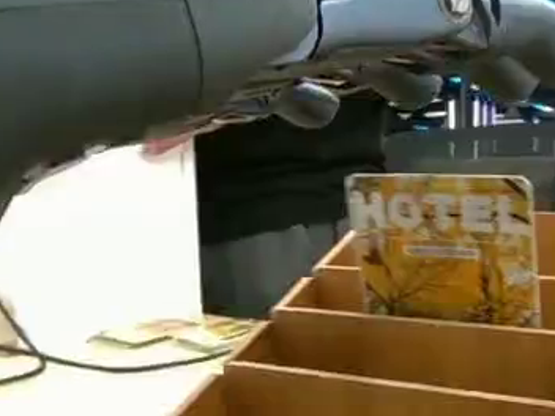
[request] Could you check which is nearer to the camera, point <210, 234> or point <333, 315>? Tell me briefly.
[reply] Point <333, 315>, it seems.
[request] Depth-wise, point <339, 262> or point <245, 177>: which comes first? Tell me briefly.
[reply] Point <339, 262> is nearer.
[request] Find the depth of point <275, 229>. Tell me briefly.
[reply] Depth: 30.7 in.
